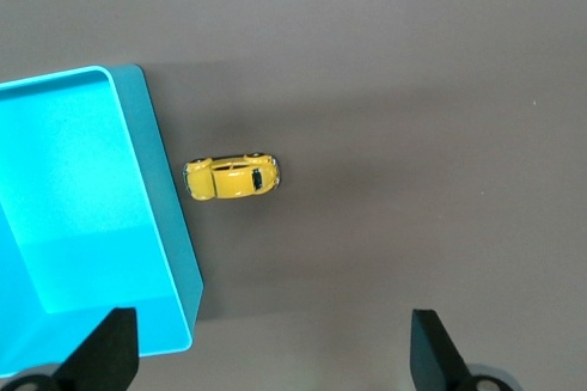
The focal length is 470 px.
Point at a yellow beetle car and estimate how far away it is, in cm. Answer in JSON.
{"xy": [239, 175], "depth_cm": 51.2}
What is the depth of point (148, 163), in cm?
48.0
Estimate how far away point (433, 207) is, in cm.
56.6
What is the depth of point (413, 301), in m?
0.61
